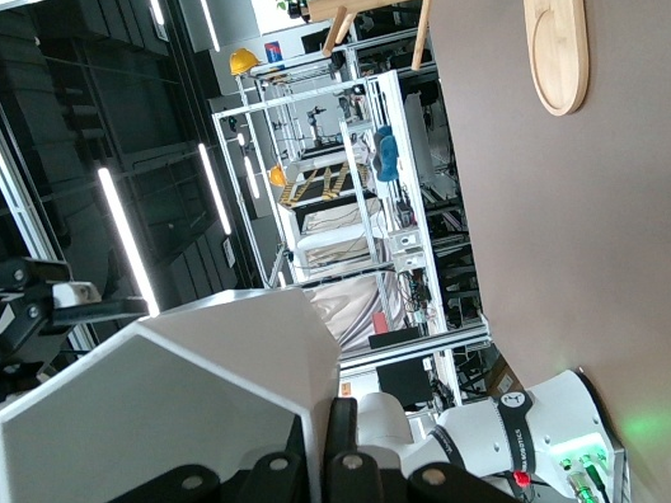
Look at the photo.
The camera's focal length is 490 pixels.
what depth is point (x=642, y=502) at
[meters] Maybe 0.668 m.
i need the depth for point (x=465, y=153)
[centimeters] 121.6 cm or so.
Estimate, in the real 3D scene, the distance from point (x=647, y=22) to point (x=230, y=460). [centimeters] I'd say 48.8 cm.
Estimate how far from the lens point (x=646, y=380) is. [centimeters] I'd estimate 57.7 cm.
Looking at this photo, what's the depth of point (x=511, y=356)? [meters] The camera is 1.247 m from point (x=511, y=356).
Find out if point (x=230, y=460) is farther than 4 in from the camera yep
